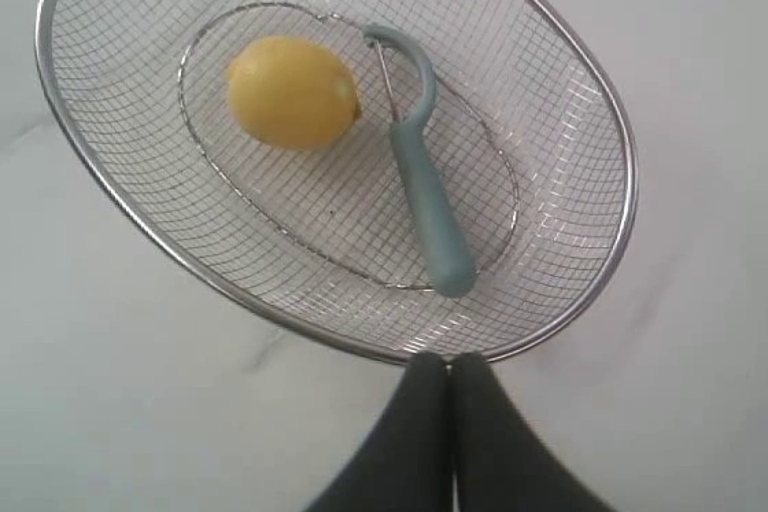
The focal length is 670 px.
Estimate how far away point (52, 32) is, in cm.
32.6
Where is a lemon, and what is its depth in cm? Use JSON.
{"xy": [291, 87], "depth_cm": 32.1}
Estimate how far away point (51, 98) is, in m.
0.311
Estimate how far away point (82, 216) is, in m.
0.361
